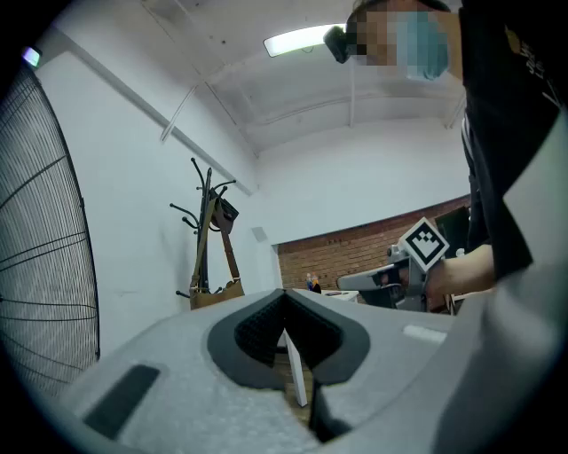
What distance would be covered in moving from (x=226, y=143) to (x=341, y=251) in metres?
1.941

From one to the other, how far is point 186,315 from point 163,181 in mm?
996

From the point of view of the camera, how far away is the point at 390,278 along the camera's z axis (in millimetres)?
179

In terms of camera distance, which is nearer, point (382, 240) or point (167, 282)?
point (167, 282)

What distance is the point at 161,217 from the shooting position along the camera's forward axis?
2.066ft

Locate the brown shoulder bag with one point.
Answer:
(216, 293)

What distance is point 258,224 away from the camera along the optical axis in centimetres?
179.9

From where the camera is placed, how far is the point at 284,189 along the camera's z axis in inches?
75.37

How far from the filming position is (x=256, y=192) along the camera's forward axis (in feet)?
6.332

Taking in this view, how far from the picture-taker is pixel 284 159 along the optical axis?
6.730 ft

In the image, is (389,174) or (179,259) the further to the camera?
(389,174)

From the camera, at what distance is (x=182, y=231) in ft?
2.500

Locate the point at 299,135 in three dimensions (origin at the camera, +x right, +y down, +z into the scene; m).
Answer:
(0.263, -1.567, 2.036)

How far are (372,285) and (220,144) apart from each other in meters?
1.675

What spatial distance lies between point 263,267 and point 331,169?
1646mm

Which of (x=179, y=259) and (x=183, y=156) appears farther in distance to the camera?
(x=183, y=156)

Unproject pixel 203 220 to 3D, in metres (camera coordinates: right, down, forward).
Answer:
(-0.406, -0.030, 0.618)

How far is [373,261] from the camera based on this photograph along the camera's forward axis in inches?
58.80
